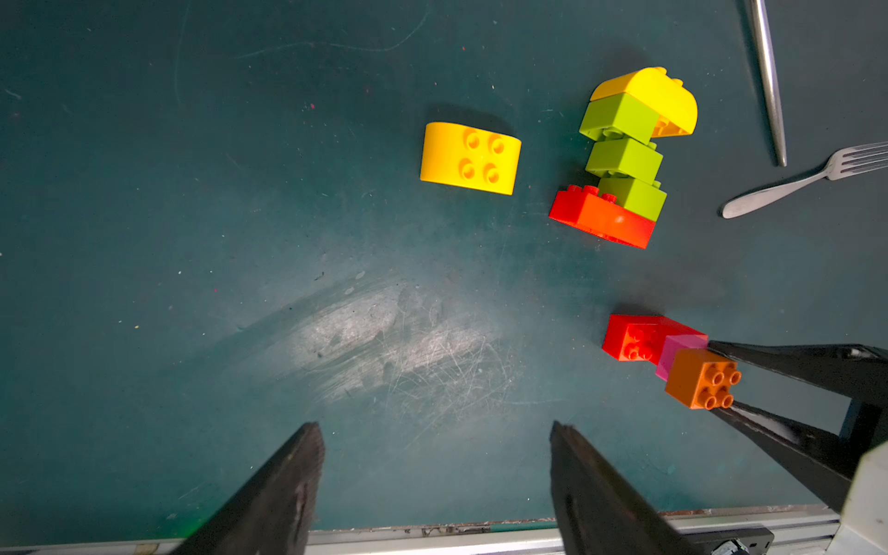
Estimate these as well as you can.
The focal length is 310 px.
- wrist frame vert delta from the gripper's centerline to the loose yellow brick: up by 2 inches
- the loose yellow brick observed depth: 7 inches
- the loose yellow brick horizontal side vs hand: right
